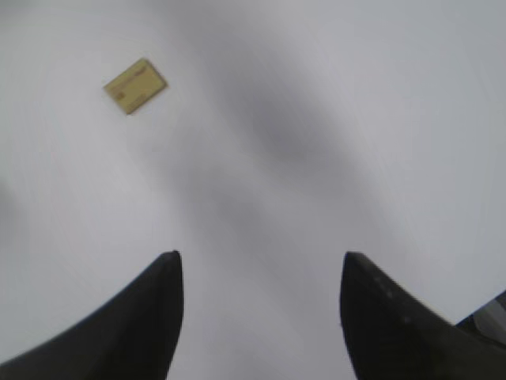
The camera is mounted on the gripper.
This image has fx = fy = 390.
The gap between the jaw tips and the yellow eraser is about 17.3 centimeters.
